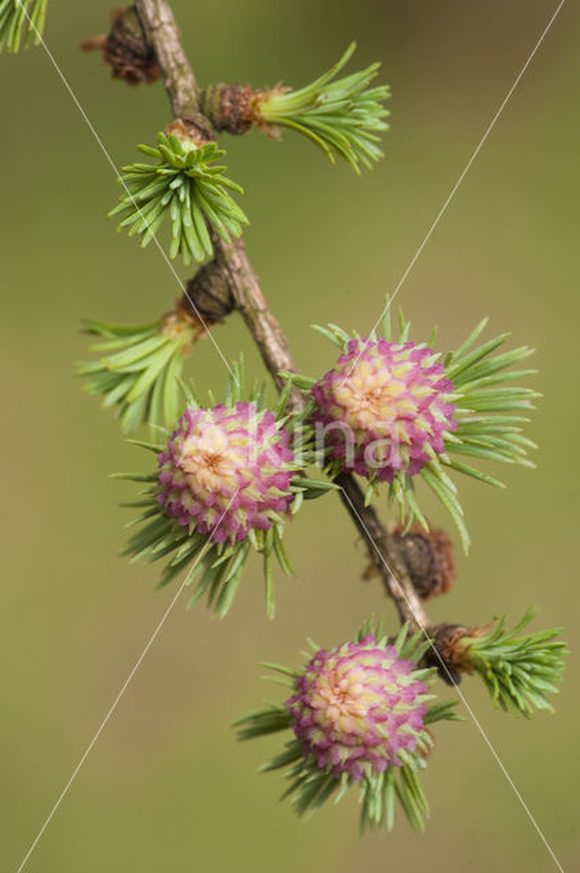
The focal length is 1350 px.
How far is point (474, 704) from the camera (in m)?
0.196
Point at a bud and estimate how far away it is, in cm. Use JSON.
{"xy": [427, 559], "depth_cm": 13.8}
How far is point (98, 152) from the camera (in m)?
0.199
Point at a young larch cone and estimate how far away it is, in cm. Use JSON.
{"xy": [358, 708], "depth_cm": 11.6}
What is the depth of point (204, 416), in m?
0.115
